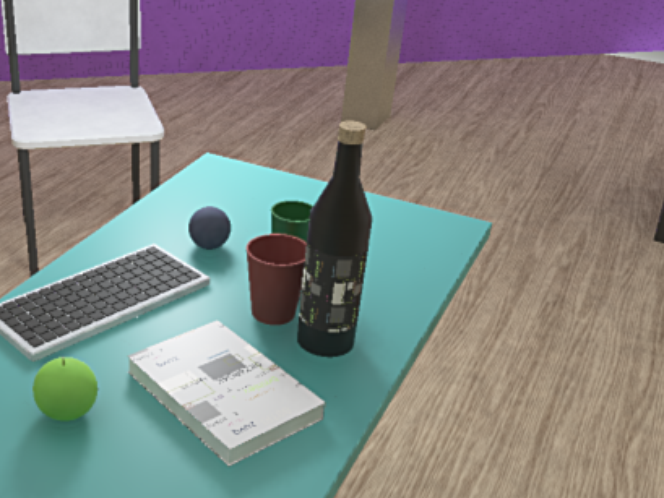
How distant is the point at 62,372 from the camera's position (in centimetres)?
95.6

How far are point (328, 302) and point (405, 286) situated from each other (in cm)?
24.5

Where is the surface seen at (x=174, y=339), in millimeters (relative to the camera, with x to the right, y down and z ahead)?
(-199, 115, 1106)

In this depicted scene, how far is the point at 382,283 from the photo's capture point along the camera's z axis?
4.375 feet

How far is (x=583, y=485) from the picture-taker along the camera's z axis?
212.5 cm

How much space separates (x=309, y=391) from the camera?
1.045 m

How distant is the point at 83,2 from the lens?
268.6 centimetres

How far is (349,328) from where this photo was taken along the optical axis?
114.5 cm

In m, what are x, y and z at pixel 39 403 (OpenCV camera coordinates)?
(-0.326, 0.173, 0.954)

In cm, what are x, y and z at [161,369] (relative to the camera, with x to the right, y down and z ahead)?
(-20.5, 14.5, 105.0)

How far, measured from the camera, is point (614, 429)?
7.629 feet

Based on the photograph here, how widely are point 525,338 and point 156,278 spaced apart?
162.1cm

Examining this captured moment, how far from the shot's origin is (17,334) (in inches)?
43.12

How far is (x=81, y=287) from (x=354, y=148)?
1.440 feet

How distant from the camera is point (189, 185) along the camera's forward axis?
156.2 cm
